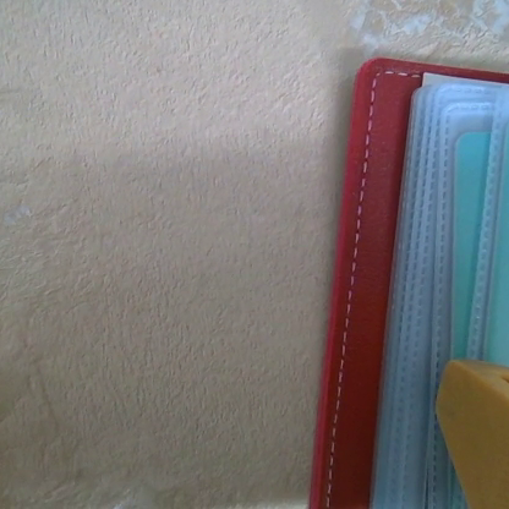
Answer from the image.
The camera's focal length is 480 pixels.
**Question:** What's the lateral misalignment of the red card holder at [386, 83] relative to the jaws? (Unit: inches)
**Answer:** right: 1.4 in

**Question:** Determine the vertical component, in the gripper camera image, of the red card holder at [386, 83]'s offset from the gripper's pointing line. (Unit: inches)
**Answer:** up: 2.1 in

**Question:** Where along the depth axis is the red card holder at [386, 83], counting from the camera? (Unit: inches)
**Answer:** approx. 3.9 in

